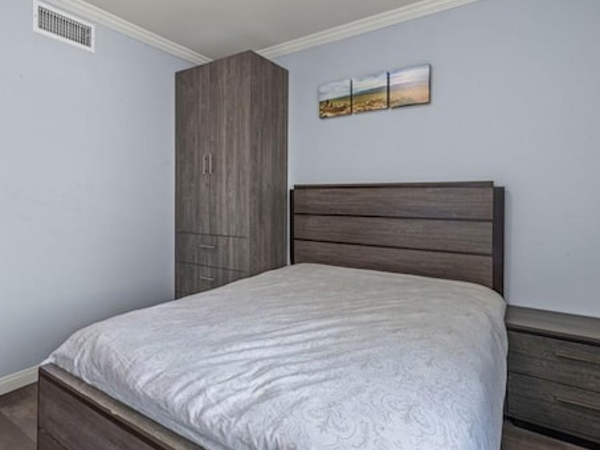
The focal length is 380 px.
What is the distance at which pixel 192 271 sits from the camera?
3.26 m

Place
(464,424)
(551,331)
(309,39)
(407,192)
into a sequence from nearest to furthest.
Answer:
(464,424)
(551,331)
(407,192)
(309,39)

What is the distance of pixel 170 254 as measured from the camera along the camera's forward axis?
10.8 feet

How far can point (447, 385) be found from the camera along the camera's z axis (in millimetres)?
1101

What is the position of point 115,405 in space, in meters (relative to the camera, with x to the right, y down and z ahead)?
(-0.58, 0.57, 1.17)

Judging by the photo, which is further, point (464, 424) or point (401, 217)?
point (401, 217)

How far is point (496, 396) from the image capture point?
136cm

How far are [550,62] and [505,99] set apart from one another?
28 centimetres

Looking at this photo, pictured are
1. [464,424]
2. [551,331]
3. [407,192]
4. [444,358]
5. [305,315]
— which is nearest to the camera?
[464,424]

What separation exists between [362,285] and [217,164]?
1.50m

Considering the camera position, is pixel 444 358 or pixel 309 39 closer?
pixel 444 358

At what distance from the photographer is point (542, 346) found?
208cm

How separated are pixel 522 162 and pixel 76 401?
260 cm

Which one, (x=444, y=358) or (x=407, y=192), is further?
(x=407, y=192)

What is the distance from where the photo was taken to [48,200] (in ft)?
7.56

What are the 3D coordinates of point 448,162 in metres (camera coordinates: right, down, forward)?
(0.98, -0.43, 2.68)

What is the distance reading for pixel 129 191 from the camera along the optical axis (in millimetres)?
2868

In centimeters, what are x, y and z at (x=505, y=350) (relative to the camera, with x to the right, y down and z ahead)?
(90, 55, 186)

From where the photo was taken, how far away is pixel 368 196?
2.78 m

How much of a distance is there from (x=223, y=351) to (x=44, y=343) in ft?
6.03

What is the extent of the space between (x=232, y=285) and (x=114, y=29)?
2.11 metres

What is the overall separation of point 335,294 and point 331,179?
1.28m

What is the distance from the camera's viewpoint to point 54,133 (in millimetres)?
2311
